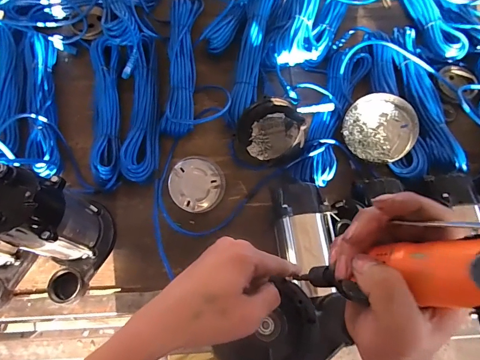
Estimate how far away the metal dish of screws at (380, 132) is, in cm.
64.6
